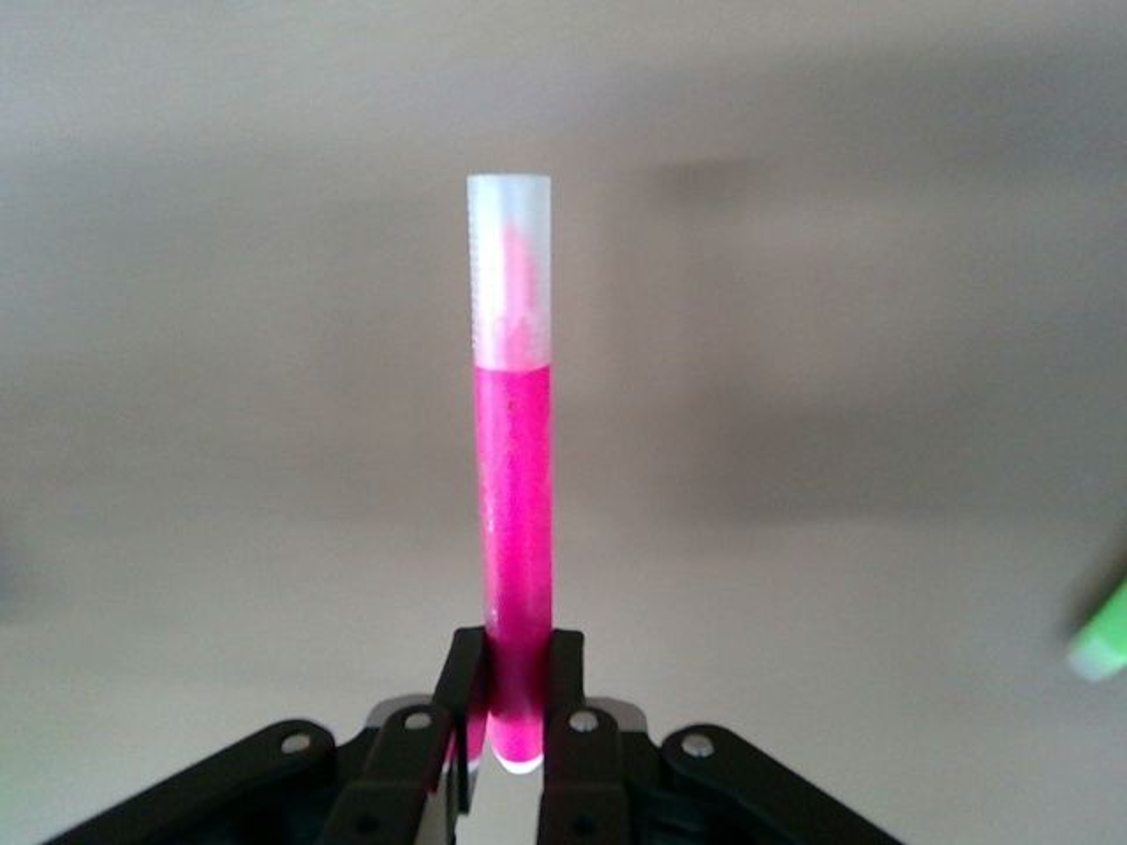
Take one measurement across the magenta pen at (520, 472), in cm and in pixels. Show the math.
Physical size ~ 1.5 cm
Endpoints: (477, 473), (549, 472)
Apparent size = sqrt((549 - 477)**2 + (473 - 472)**2) = 72 px
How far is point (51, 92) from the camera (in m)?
0.200
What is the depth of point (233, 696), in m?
0.340
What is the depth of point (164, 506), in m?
0.280
